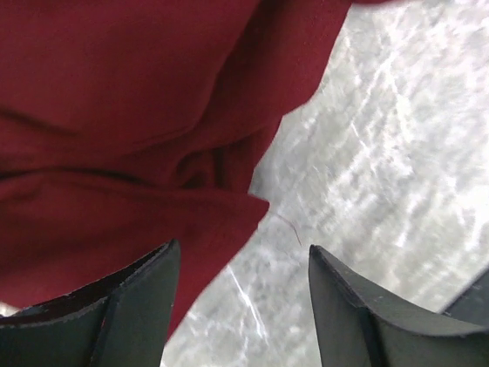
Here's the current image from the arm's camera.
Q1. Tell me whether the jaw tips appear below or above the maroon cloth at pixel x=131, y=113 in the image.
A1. In the image, the jaw tips are below the maroon cloth at pixel x=131, y=113.

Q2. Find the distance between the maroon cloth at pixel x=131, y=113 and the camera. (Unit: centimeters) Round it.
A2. It's 14 cm away.

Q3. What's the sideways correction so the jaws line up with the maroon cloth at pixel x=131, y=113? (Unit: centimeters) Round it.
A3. Roughly 4 cm to the left.

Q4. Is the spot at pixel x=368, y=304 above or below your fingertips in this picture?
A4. The spot at pixel x=368, y=304 appears below the fingertips in the picture.

